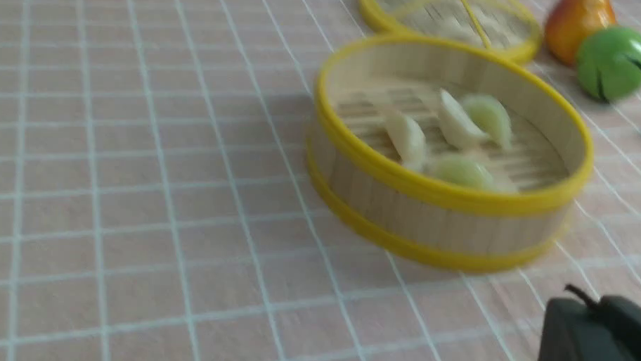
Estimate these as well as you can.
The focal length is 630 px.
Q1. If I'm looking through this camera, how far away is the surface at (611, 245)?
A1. 50.4 centimetres

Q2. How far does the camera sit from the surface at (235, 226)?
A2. 43.7 centimetres

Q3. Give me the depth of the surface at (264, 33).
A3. 65.2 centimetres

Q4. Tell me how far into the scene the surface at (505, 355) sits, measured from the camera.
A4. 40.0 centimetres

